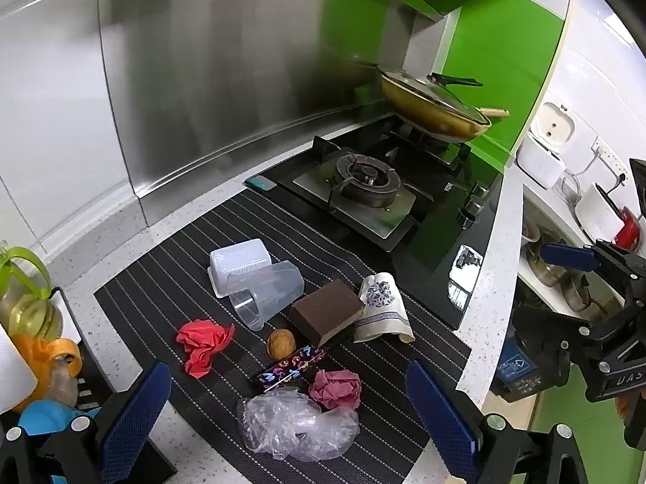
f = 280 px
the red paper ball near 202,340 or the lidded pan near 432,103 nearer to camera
That's the red paper ball.
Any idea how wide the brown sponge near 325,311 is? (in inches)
Just about 2.0 inches.
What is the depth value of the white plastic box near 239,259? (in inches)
About 12.9 inches.
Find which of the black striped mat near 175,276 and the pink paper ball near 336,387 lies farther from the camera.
That's the black striped mat.
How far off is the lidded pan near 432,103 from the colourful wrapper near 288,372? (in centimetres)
~60.7 centimetres
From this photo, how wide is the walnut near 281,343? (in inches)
About 1.3 inches, judging by the image.
